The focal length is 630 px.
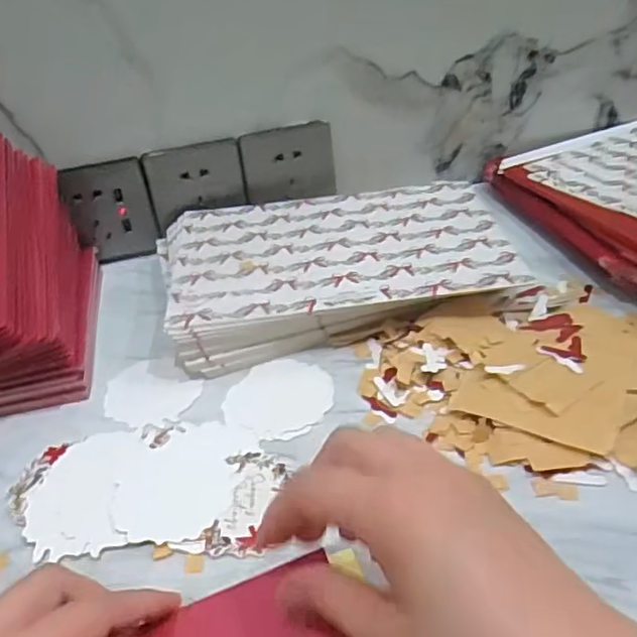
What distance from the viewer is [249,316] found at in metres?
0.438

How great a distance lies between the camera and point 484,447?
0.370 metres

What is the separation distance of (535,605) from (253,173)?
45.4 centimetres

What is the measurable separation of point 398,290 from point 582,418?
0.475ft

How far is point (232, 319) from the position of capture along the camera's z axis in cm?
43.6

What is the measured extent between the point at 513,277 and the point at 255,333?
0.610ft

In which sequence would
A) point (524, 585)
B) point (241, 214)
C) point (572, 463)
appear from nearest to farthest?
point (524, 585), point (572, 463), point (241, 214)

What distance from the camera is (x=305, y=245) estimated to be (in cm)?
50.4

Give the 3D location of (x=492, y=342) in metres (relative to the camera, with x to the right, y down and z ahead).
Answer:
(0.119, 0.016, 0.428)

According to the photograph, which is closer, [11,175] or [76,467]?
[76,467]

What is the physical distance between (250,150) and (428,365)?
0.880 feet

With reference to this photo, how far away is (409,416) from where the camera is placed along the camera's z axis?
39.7cm

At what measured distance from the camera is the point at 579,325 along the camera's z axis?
45.0cm

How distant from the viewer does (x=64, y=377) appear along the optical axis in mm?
422

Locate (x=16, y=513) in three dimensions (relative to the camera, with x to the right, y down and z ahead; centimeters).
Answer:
(-17.5, 11.3, 36.3)

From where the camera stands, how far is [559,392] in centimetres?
38.9

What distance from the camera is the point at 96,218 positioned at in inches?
22.10

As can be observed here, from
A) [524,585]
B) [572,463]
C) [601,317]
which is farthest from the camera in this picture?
[601,317]

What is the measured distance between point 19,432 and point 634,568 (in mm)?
373

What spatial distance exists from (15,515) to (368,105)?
16.97 inches

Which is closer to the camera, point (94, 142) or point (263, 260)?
point (263, 260)

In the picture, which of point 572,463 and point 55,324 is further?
point 55,324

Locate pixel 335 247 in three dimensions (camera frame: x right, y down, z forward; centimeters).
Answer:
(1.3, -5.7, 49.9)
